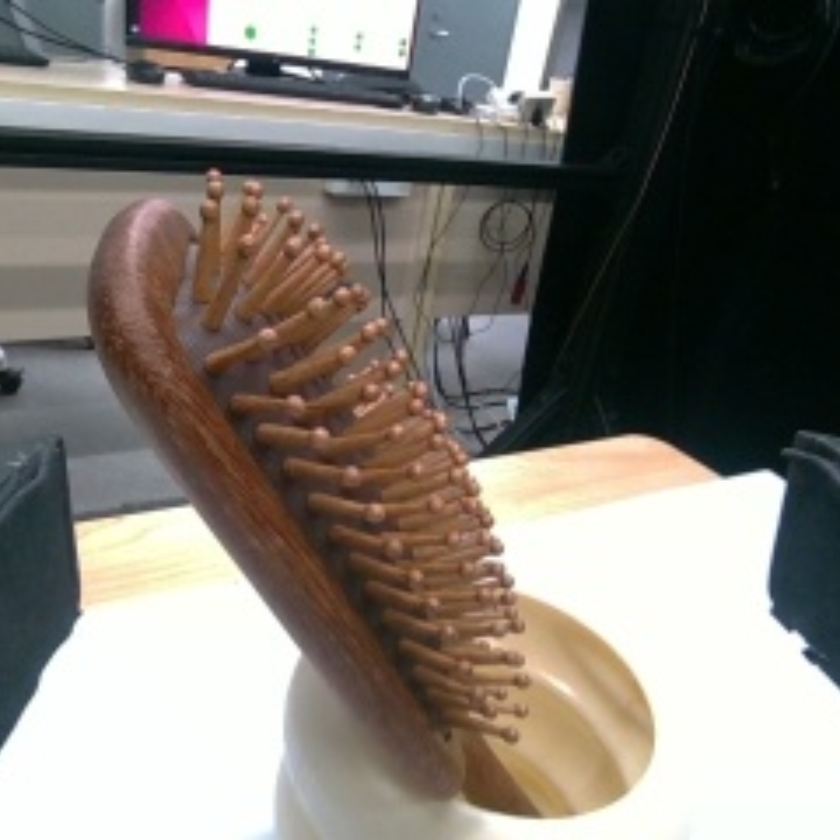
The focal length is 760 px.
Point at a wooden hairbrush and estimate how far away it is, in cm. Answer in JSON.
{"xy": [316, 460], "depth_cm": 11.6}
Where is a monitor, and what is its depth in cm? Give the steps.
Position in the image: (351, 36)
Endpoints: (127, 38), (414, 38)
Apparent size = 414 − 127 = 287 px
Actual size ≈ 60.7 cm
Depth = focal length × actual size ÷ apparent size = 760 × 60.7 ÷ 287 = 160.7 cm
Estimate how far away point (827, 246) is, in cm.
123.4
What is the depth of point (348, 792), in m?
0.168
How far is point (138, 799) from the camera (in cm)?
25.6
